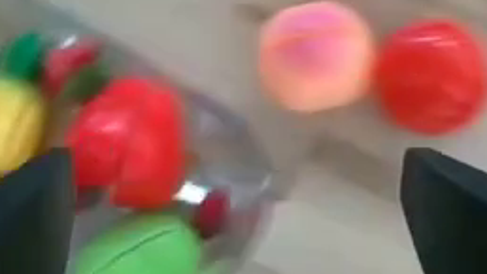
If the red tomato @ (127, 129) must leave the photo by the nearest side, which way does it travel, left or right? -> left
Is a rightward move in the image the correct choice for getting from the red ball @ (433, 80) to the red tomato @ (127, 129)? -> no
